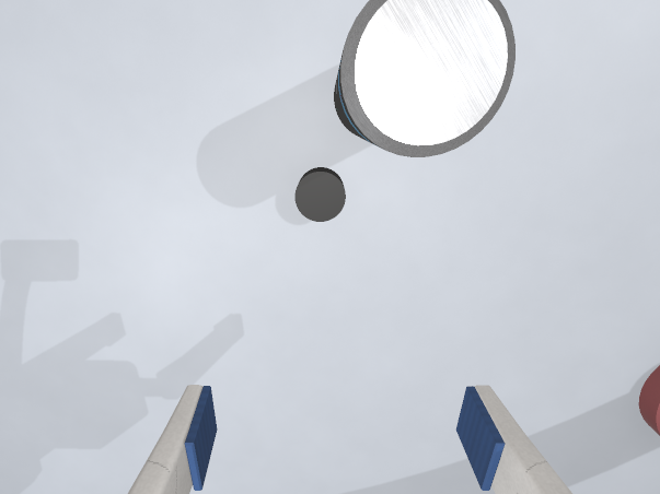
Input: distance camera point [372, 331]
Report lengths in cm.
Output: approx. 29.8 cm
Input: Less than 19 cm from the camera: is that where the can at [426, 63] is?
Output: yes
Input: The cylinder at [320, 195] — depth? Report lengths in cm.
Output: approx. 24.1 cm
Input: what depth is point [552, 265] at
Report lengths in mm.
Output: approx. 282 mm
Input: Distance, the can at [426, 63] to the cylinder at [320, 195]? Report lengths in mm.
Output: approx. 130 mm
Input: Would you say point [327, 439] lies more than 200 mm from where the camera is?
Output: yes
